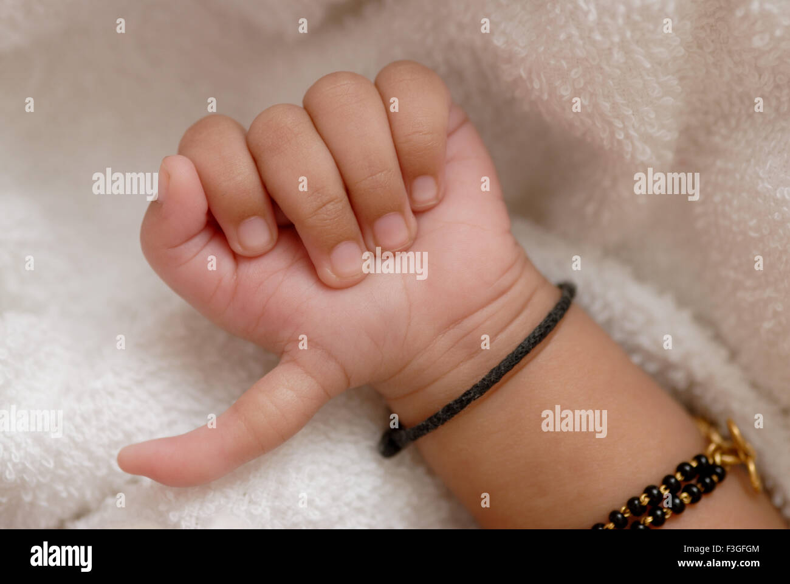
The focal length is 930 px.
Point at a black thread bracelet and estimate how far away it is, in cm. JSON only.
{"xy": [481, 386], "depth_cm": 13.0}
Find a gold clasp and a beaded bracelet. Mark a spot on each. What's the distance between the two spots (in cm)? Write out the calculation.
Gold clasp: at (731, 449), depth ≈ 13.9 cm
Beaded bracelet: at (686, 473), depth ≈ 13.2 cm
Offset across the image ≈ 0.9 cm
Depth offset = 13.9 − 13.2 = 0.7 cm
Distance = √(offset across the image² + depth offset²) = √(0.9² + 0.7²) = 1.1 cm
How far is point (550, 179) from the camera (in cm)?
15.6
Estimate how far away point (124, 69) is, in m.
0.157
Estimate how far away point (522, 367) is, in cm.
13.5
